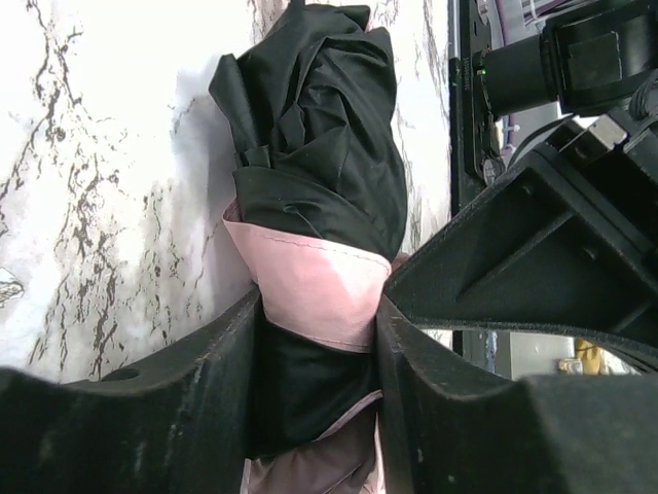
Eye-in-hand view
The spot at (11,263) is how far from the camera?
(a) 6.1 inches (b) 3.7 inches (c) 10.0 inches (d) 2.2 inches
b
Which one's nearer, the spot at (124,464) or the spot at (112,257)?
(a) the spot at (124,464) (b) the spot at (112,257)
a
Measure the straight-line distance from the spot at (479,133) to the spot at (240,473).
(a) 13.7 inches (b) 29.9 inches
a
